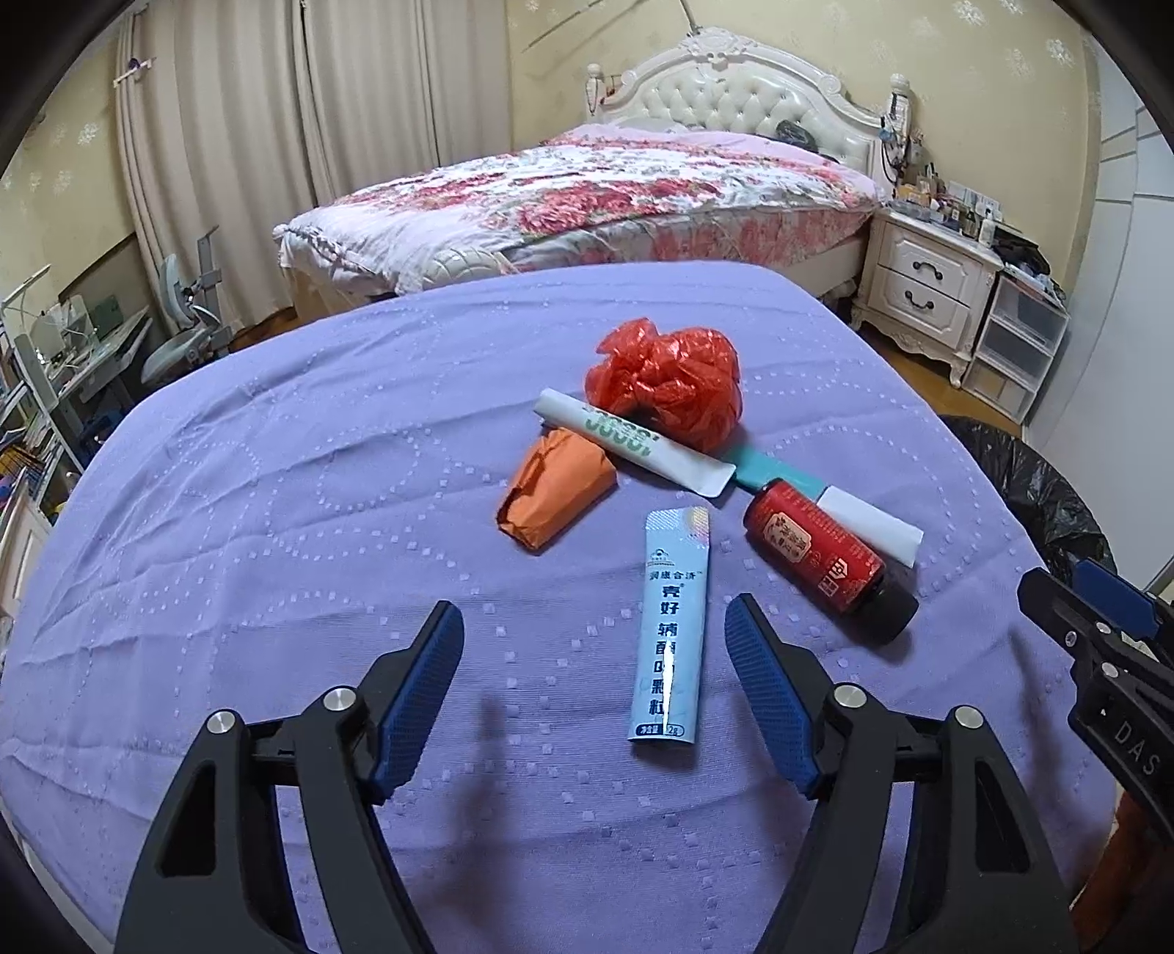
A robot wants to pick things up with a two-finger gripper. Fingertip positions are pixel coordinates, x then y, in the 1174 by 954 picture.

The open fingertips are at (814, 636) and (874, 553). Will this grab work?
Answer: No

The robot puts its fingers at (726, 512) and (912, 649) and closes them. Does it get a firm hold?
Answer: Yes

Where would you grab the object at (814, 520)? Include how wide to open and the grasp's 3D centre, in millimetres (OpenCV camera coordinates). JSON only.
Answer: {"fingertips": [[739, 503], [911, 643]], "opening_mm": 86, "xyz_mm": [83, 28, 145]}

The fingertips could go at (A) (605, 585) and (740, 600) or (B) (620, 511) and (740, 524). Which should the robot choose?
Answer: A

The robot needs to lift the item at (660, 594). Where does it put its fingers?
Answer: [[608, 602], [736, 618]]

